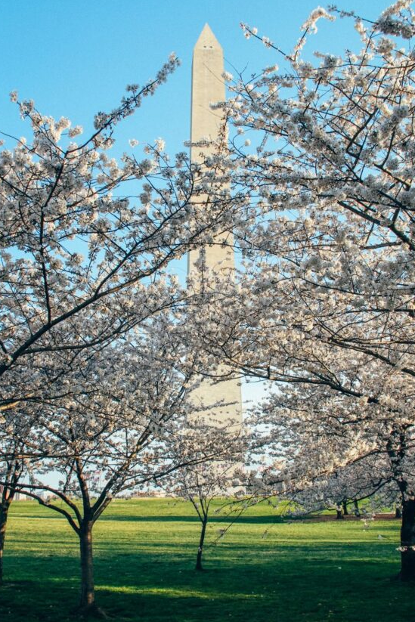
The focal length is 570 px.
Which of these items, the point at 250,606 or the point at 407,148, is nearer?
the point at 407,148

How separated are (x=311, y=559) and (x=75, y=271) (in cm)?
1444

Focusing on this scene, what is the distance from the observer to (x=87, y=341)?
298 inches

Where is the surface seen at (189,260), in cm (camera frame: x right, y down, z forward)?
(-63, -176, 2017)

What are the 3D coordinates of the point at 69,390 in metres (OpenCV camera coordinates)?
(-1.45, 0.83, 6.01)

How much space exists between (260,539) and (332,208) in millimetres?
20290

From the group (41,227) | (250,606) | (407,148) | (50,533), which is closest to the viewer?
(407,148)

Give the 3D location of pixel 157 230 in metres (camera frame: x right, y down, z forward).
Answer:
(-0.38, -0.60, 4.35)

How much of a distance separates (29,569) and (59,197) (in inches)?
529

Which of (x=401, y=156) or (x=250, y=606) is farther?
(x=250, y=606)

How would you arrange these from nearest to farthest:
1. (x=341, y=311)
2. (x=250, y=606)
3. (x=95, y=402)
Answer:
1. (x=341, y=311)
2. (x=95, y=402)
3. (x=250, y=606)

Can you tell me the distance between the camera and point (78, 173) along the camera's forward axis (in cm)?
409

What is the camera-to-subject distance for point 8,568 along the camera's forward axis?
582 inches

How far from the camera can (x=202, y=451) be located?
952 cm

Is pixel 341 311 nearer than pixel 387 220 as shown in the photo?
No

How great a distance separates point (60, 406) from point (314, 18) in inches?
150

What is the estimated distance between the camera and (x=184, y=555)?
18.0 m

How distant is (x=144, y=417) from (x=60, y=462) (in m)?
2.26

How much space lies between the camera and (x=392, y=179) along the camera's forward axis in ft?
13.6

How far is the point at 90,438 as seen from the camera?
323 inches

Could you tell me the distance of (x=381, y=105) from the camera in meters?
3.88

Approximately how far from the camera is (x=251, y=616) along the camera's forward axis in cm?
943

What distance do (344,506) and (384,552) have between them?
1096 centimetres
